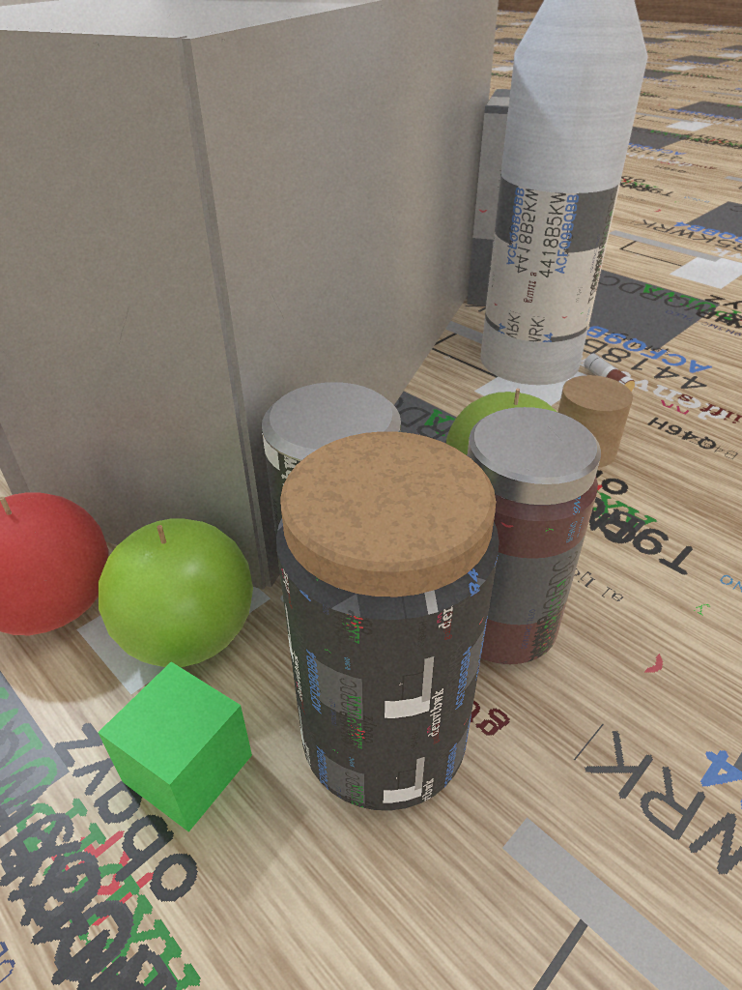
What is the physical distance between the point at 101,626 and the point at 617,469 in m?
0.357

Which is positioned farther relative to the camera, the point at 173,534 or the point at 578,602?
the point at 578,602

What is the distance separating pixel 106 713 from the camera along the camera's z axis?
33.1cm

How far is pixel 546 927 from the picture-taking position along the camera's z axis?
0.850 ft

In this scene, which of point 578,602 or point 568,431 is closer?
point 568,431

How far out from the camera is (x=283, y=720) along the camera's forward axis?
32.8 centimetres

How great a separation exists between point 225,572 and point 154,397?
9.3 cm

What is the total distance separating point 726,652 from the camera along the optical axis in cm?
35.8

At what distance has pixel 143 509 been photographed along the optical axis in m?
0.389

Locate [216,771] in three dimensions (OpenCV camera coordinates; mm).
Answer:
(-67, 120, 290)

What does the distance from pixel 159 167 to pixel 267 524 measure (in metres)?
0.183

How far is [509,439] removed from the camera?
0.292 meters

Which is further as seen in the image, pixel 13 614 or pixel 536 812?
pixel 13 614

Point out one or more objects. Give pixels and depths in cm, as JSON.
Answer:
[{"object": "cube", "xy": [178, 743], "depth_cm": 27.3}]

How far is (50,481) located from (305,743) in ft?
0.764

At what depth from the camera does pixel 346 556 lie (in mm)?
199

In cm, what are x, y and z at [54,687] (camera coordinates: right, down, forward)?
(-16.2, 9.9, 34.3)

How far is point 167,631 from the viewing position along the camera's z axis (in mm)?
310
